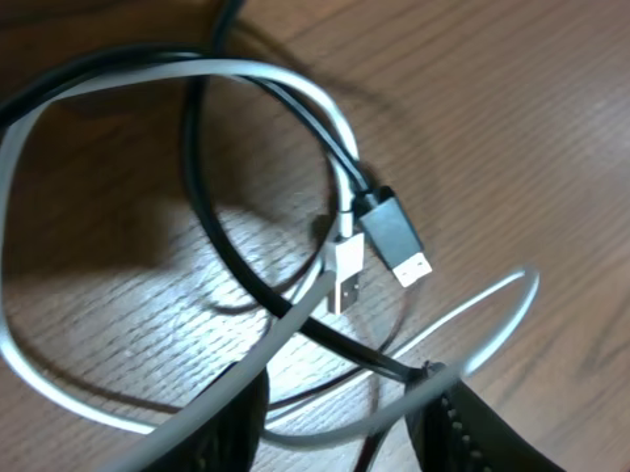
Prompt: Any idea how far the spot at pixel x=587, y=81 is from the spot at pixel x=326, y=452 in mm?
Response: about 182 millimeters

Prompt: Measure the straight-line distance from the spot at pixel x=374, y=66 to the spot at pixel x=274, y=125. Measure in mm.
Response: about 36 millimeters

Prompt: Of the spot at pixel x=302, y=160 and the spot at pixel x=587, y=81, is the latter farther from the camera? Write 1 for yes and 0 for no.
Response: 1

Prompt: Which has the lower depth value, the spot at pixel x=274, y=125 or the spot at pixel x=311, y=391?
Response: the spot at pixel x=274, y=125

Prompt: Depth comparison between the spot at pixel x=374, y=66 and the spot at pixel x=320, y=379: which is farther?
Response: the spot at pixel x=320, y=379

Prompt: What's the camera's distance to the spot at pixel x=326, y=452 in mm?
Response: about 169 millimeters

